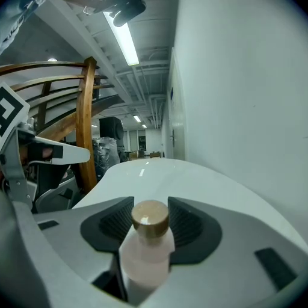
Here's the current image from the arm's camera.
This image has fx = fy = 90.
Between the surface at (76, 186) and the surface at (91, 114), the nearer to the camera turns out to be the surface at (76, 186).
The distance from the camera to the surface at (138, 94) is 204.7 cm.
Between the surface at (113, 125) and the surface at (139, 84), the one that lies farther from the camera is the surface at (113, 125).
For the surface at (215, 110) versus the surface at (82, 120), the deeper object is the surface at (82, 120).
